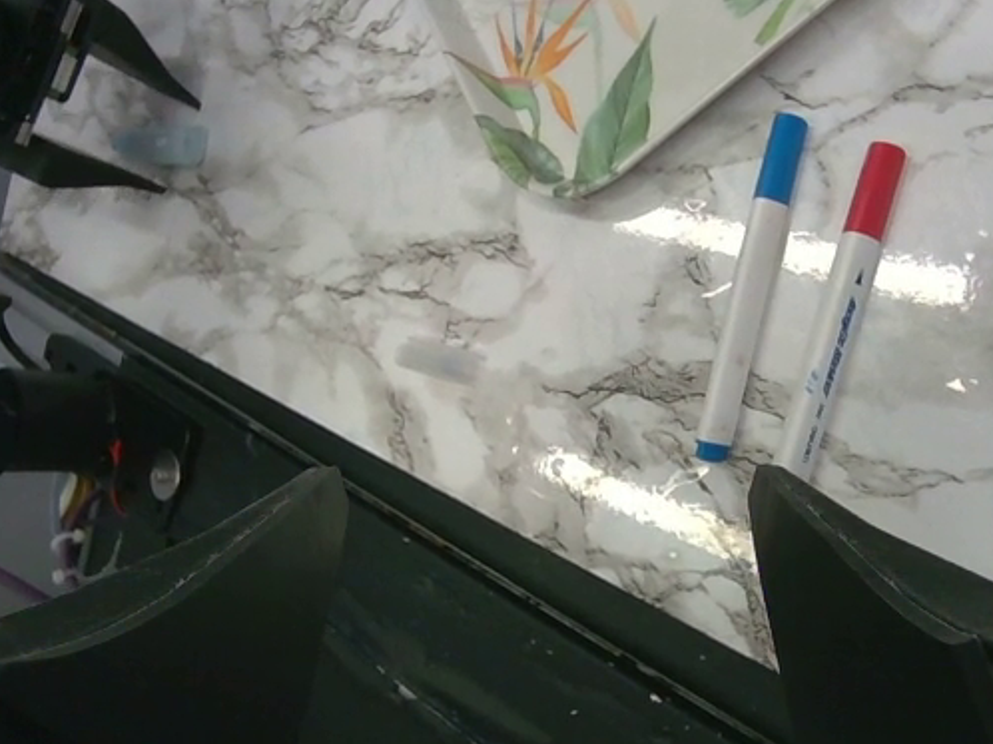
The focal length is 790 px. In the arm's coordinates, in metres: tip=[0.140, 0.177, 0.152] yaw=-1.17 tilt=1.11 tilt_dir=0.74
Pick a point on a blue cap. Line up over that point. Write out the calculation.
Blue cap: at (782, 158)
Where the gripper would land: (788, 486)
Error right in the picture ~ 0.008 m
Error up in the picture ~ 0.111 m
Picture right, in the arm's axes = (cos(yaw), sin(yaw)) = (cos(-1.17), sin(-1.17)) = (0.390, -0.921)
Picture up, in the arm's axes = (-sin(yaw), cos(yaw)) = (0.921, 0.390)
Move = error right * picture right + error up * picture up = 0.008 * (0.390, -0.921) + 0.111 * (0.921, 0.390) = (0.105, 0.036) m
Target = tip + move = (0.140, 0.177) + (0.105, 0.036) = (0.245, 0.213) m
Distance to move = sqrt(0.105**2 + 0.036**2) = 0.111 m
Lined up to begin with (within 0.02 m)? 0.111 >= 0.02, so no
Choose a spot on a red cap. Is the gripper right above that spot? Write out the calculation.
Red cap: at (884, 160)
Where the gripper would land: (788, 486)
Error right in the picture ~ 0.040 m
Error up in the picture ~ 0.102 m
Picture right, in the arm's axes = (cos(yaw), sin(yaw)) = (cos(-1.17), sin(-1.17)) = (0.390, -0.921)
Picture up, in the arm's axes = (-sin(yaw), cos(yaw)) = (0.921, 0.390)
Move = error right * picture right + error up * picture up = 0.040 * (0.390, -0.921) + 0.102 * (0.921, 0.390) = (0.110, 0.003) m
Target = tip + move = (0.140, 0.177) + (0.110, 0.003) = (0.250, 0.180) m
Distance to move = sqrt(0.110**2 + 0.003**2) = 0.110 m
Lined up (within 0.02 m)? 0.110 >= 0.02, so no
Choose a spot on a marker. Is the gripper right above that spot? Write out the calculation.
Marker: at (764, 240)
Where the gripper would land: (788, 486)
Error right in the picture ~ 0.000 m
Error up in the picture ~ 0.084 m
Picture right, in the arm's axes = (cos(yaw), sin(yaw)) = (cos(-1.17), sin(-1.17)) = (0.390, -0.921)
Picture up, in the arm's axes = (-sin(yaw), cos(yaw)) = (0.921, 0.390)
Move = error right * picture right + error up * picture up = 0.000 * (0.390, -0.921) + 0.084 * (0.921, 0.390) = (0.077, 0.033) m
Target = tip + move = (0.140, 0.177) + (0.077, 0.033) = (0.217, 0.210) m
Distance to move = sqrt(0.077**2 + 0.033**2) = 0.084 m
Lined up (within 0.02 m)? 0.084 >= 0.02, so no
